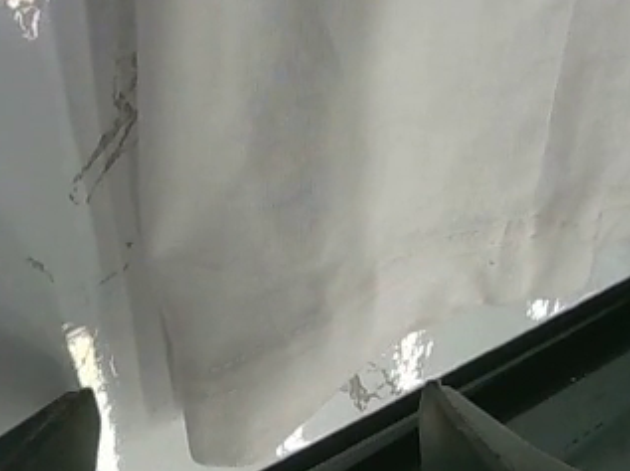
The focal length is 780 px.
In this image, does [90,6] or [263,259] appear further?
[263,259]

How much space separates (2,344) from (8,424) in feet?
0.059

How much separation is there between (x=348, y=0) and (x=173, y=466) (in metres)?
0.106

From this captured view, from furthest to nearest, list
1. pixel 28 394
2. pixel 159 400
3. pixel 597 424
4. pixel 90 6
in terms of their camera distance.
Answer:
1. pixel 597 424
2. pixel 159 400
3. pixel 28 394
4. pixel 90 6

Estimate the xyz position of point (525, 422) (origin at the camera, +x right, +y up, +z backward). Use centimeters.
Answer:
(7.4, -6.6, -27.3)

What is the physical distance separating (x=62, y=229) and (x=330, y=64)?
56 mm

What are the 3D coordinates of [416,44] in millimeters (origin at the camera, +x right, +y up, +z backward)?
(19, 36, -153)

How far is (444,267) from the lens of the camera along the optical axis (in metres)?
0.193

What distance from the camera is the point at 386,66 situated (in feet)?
0.496

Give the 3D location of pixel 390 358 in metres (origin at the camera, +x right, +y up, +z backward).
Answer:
(0.020, -0.033, -0.208)

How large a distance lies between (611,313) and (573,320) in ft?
0.087

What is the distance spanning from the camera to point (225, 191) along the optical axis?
143 mm

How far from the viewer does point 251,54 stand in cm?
13.3

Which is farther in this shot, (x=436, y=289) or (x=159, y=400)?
(x=436, y=289)

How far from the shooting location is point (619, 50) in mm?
187

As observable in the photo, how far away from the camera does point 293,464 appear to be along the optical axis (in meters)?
0.204

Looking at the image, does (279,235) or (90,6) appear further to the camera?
(279,235)

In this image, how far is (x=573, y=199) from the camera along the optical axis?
20.3cm

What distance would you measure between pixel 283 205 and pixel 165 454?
0.210 ft

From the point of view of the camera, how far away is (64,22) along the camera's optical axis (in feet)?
0.381

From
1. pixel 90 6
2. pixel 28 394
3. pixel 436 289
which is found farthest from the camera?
pixel 436 289

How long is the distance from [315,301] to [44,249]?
59 millimetres

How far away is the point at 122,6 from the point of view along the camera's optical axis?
0.121m
